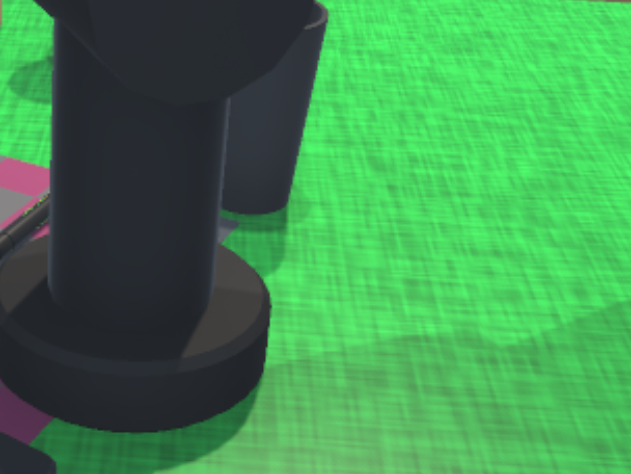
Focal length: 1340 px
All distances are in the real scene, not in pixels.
Query: From the point at (160, 46), how far is the point at (594, 296)?
Result: 0.307 m
Query: From the point at (432, 59), how far is the point at (135, 53)?
Result: 0.516 m
Query: From the point at (385, 445), how far is the point at (17, 229)?
Result: 0.220 m
Query: How far does the point at (594, 296) lie from the point of view of this shot?
Result: 0.689 m
Query: Compare the depth of the point at (17, 229) and the point at (167, 238); which is closer to the camera?
Result: the point at (167, 238)
